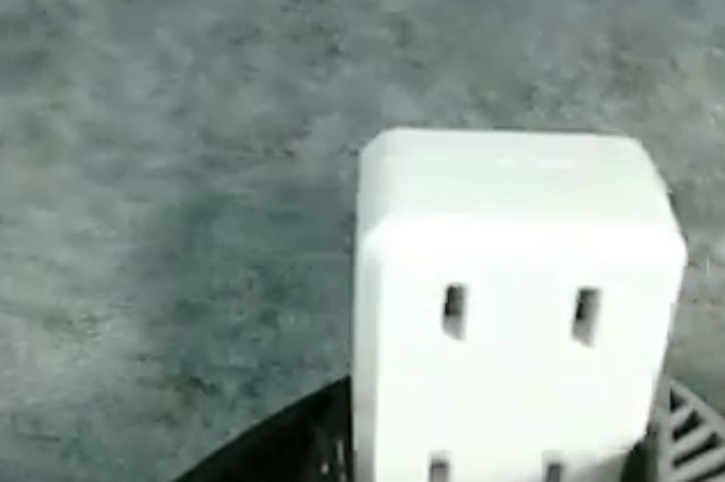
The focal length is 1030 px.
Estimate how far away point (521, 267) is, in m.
0.103
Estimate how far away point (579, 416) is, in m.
0.114
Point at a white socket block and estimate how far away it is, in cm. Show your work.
Position in the image: (521, 255)
Edge pixels: (355, 352), (662, 360)
Size in pixels = √((662 − 355)² + (360 − 352)²) = 307 px
Real size ≈ 3.3 cm
Depth = focal length × real size / size in pixels = 1030 × 3.3 / 307 = 11.1 cm
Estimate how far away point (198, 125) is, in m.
0.144
